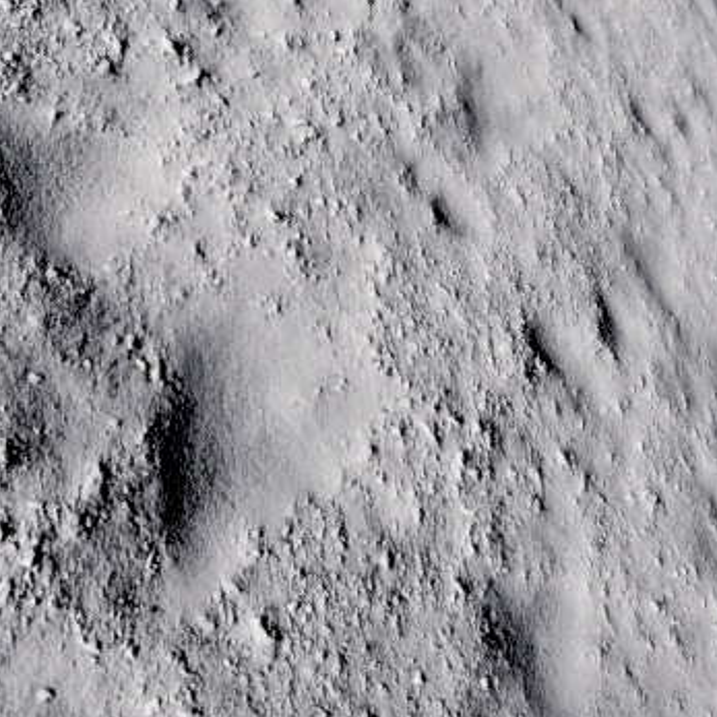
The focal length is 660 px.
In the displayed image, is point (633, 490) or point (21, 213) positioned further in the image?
point (633, 490)

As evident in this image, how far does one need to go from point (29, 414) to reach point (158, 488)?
27.6 inches

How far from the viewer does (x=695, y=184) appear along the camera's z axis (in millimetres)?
8017

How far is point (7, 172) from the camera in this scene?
342cm

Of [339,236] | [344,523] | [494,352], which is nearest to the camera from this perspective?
[344,523]

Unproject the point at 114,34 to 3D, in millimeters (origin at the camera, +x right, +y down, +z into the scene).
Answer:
(-1533, -2052, 3955)

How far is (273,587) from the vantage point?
3648 millimetres

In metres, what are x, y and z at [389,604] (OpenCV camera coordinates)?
(0.19, 1.36, 4.02)

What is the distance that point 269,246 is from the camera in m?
4.19

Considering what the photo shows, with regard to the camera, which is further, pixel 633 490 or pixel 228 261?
pixel 633 490

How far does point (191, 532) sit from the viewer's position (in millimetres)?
3479

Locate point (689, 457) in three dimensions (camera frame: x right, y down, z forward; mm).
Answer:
(3059, 871, 6199)

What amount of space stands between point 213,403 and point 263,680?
136 cm

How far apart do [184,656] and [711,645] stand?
436 cm

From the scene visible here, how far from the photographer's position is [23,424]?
10.4ft

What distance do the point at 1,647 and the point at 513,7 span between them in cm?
705

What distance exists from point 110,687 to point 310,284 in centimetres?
234

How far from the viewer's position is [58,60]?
371 cm

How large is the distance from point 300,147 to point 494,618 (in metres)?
3.36

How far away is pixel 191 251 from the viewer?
12.7 feet

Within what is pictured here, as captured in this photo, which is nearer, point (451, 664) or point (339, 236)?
point (451, 664)

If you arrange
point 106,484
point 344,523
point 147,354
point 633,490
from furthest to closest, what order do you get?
1. point 633,490
2. point 344,523
3. point 147,354
4. point 106,484

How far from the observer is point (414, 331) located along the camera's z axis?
470 centimetres
